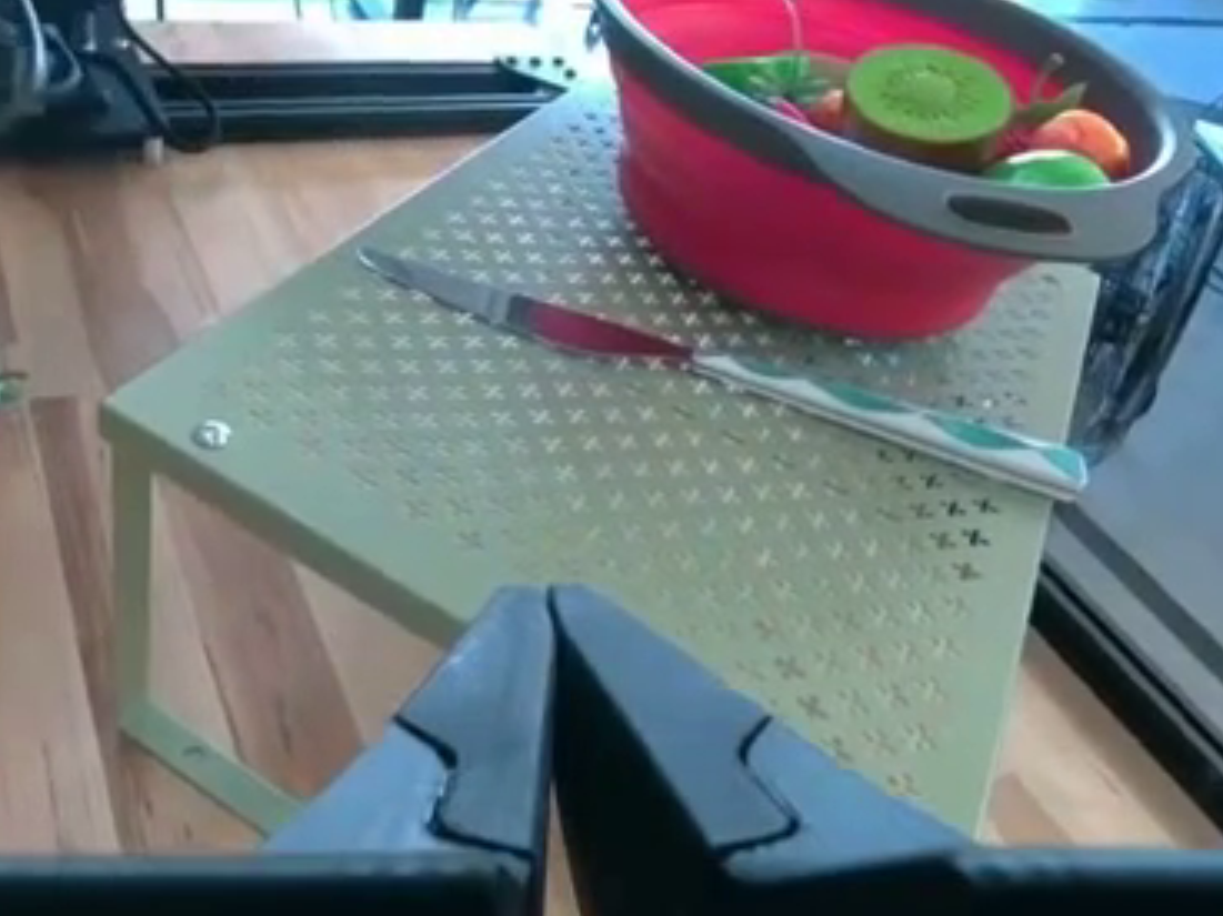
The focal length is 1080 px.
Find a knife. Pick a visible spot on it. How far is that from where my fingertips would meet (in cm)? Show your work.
Where the fingertips would meet: at (562, 619), depth ≈ 10.9 cm
Knife: at (1018, 458), depth ≈ 32.4 cm
Forward = object depth - fingertip depth = 32.4 - 10.9 = 21.5 cm
Right of the fingertips ≈ 15.9 cm
Down from the fingertips ≈ -1.2 cm
Total distance = sqrt(forward^2 + right^2 + down^2) = sqrt(21.5^2 + 15.9^2 + (-1.2)^2) = 26.8 cm
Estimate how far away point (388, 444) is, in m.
0.286
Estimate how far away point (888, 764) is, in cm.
23.9
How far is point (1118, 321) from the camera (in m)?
1.796
